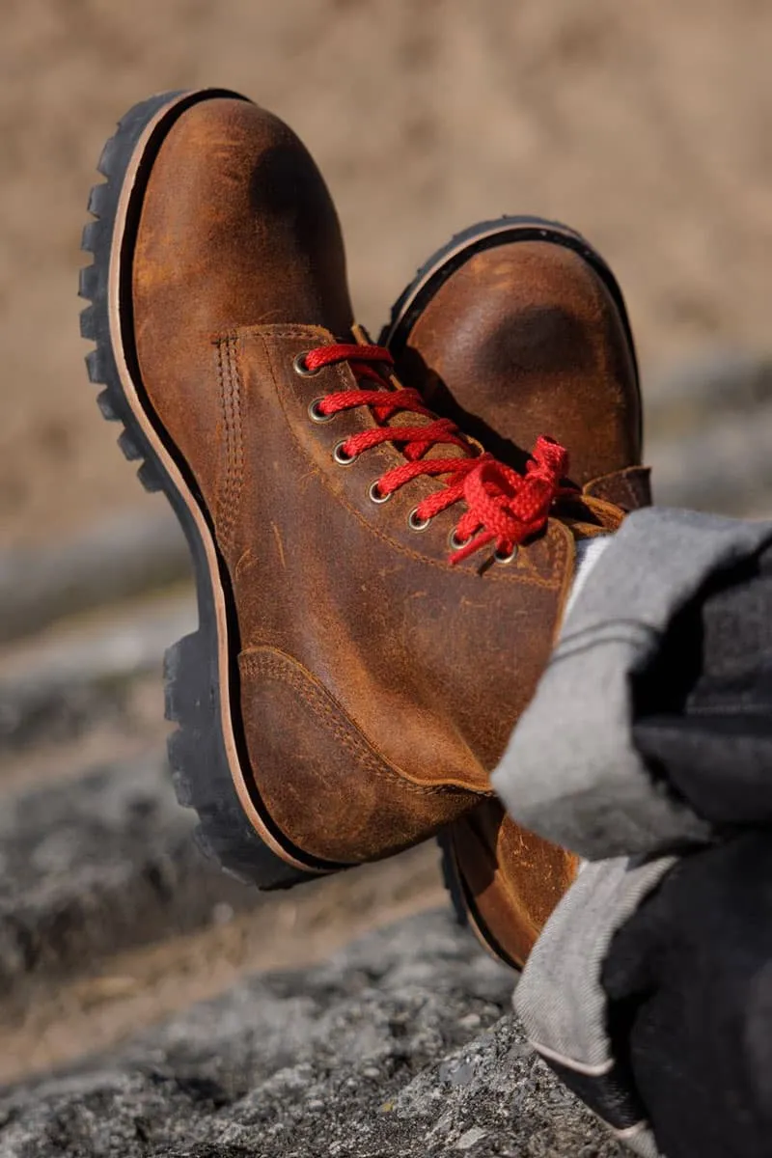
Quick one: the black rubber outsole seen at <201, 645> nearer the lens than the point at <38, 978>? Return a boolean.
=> True
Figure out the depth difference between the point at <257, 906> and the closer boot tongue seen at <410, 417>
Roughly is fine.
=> Around 25 cm.
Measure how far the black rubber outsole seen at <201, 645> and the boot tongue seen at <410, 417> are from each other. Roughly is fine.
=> Around 12 cm.
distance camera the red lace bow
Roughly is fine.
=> Around 68 cm.
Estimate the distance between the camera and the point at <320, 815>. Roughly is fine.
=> Around 72 cm.
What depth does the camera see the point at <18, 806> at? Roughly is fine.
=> Around 100 cm.
